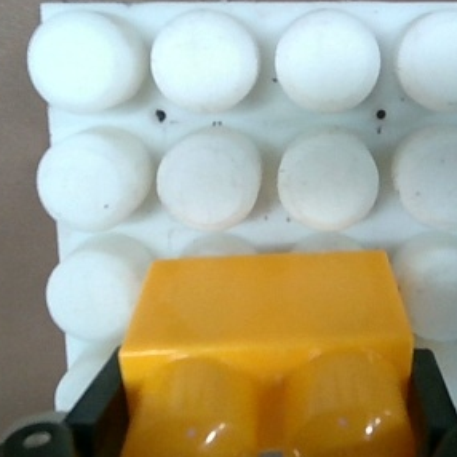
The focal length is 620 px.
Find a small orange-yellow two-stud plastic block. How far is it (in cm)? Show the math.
Pixel: (261, 353)
Edge pixels: (127, 389), (408, 379)
Span in the image = √((408 − 127)² + (389 − 379)²) = 281 px
Real span ≈ 6.0 cm
Distance = focal length × real span / span in the image = 620 × 6.0 / 281 = 13.2 cm
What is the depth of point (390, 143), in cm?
17.5
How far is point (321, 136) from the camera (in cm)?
16.2
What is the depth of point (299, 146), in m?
0.161
